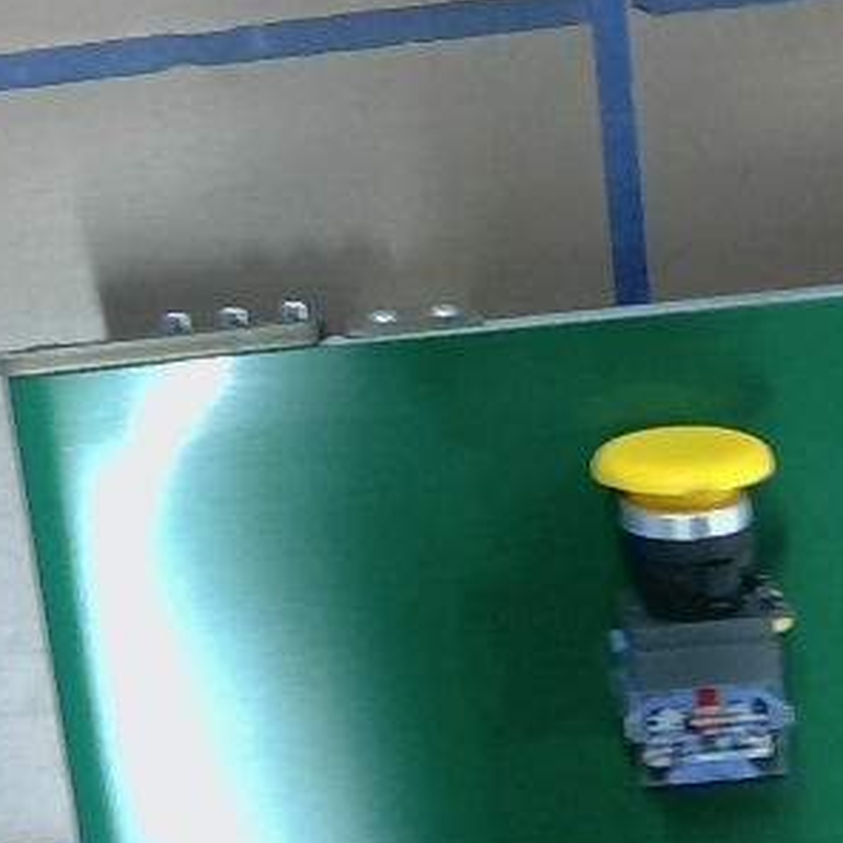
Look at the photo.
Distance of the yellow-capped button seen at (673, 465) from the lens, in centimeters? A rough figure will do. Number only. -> 30
